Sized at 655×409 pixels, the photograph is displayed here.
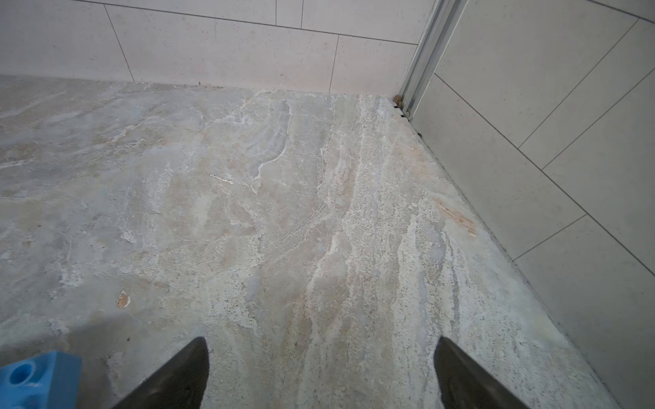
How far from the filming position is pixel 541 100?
0.24 m

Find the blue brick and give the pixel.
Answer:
[35,379]

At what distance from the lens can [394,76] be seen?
1.400 feet

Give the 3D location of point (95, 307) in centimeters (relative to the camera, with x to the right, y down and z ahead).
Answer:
(-15.2, 5.8, 15.7)

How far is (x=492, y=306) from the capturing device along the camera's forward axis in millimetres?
199

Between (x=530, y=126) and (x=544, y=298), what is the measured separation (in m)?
0.17

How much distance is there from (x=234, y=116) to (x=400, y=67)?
0.31 meters

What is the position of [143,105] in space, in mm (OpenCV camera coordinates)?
(-232, -138, 306)

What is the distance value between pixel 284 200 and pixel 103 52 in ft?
1.07

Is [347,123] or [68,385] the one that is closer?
[68,385]

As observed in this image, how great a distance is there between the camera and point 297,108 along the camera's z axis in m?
0.36

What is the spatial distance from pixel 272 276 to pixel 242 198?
0.284 ft

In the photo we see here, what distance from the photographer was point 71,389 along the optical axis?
4.52 inches

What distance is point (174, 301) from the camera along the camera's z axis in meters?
0.17

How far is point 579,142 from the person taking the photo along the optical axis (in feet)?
0.70

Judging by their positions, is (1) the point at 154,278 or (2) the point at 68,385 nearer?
(2) the point at 68,385

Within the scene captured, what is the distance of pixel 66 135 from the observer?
0.25 m

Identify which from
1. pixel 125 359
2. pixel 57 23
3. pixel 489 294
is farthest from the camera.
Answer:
pixel 57 23
